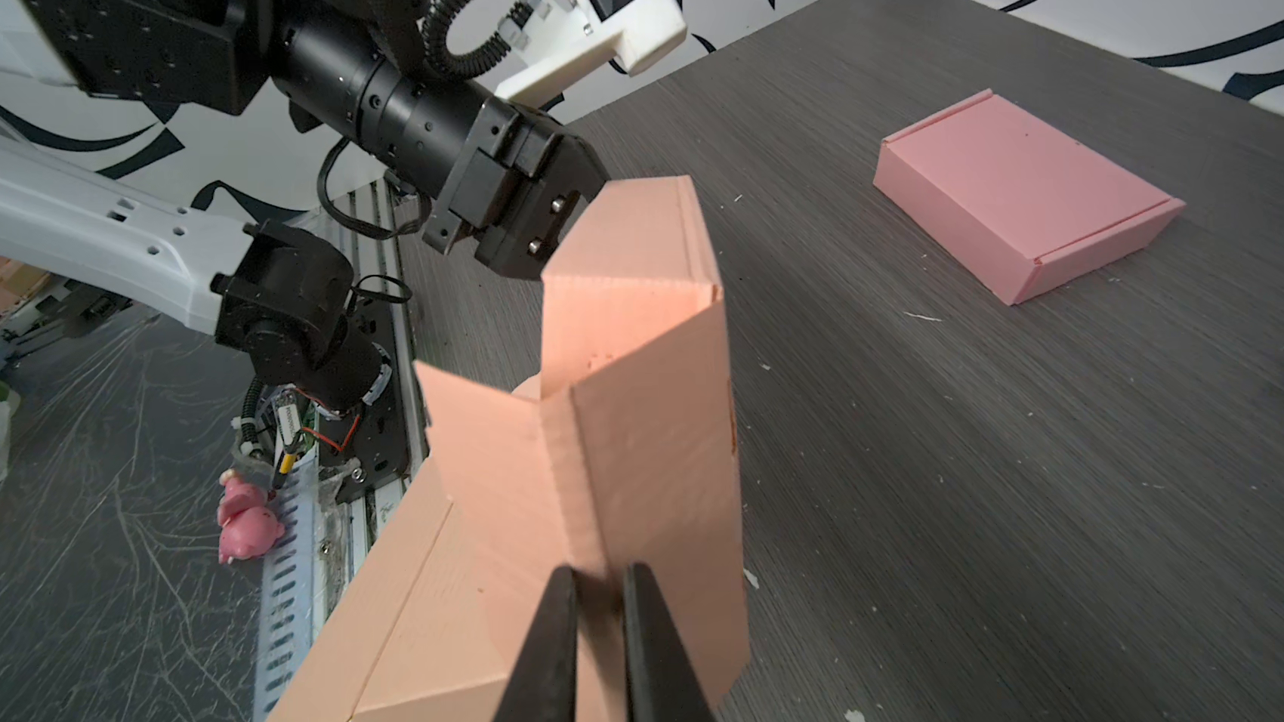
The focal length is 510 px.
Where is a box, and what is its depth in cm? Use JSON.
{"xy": [1029, 208], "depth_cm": 34.9}
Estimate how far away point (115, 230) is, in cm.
31.4
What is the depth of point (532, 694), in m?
0.064
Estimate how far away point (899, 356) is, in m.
0.352
